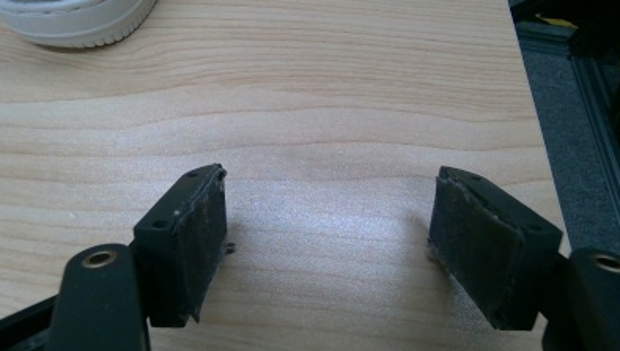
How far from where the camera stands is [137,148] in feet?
0.39

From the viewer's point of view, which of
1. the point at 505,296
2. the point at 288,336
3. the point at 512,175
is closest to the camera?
the point at 505,296

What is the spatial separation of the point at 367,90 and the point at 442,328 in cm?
8.8

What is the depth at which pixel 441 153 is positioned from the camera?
12.4cm

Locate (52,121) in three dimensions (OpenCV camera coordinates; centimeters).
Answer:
(-9.6, -2.0, 12.4)

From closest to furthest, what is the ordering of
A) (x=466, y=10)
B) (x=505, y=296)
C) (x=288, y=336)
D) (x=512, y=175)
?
(x=505, y=296) < (x=288, y=336) < (x=512, y=175) < (x=466, y=10)

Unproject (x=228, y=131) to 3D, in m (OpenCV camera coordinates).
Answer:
(-0.030, -0.016, 0.125)

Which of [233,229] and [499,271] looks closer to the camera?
[499,271]

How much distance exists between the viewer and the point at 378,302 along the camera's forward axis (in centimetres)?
9.8

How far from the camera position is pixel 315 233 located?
10.8cm

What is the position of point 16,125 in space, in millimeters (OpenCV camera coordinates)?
(-109, -19, 123)

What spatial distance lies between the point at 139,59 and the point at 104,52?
0.02m

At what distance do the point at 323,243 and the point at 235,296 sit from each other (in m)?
0.03

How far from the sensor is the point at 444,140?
0.413 feet

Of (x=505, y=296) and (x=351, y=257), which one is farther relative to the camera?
(x=351, y=257)

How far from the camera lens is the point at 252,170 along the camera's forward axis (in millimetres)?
117

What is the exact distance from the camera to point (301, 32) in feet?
0.50

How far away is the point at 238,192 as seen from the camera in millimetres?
113

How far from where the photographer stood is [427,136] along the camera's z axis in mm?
127

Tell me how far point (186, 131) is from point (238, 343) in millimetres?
74

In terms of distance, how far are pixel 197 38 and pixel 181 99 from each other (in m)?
0.04

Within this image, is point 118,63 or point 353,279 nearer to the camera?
point 353,279

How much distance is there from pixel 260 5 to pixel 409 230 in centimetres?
12.3
